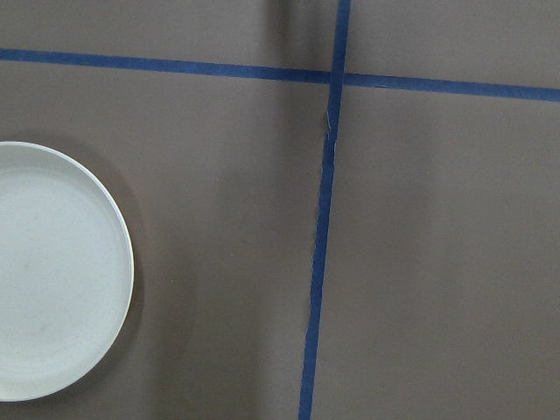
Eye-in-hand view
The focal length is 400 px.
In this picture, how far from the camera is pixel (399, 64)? Pixel (399, 64) lies at roughly 0.328 m from the camera.
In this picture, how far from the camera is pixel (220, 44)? Pixel (220, 44) lies at roughly 0.337 m from the camera.
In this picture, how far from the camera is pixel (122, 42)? Pixel (122, 42) lies at roughly 0.342 m from the camera.
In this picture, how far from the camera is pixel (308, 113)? Pixel (308, 113) lies at roughly 0.332 m from the camera.
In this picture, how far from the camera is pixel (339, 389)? Pixel (339, 389) lies at roughly 0.328 m from the camera.
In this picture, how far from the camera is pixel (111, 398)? Pixel (111, 398) lies at roughly 0.342 m from the camera.
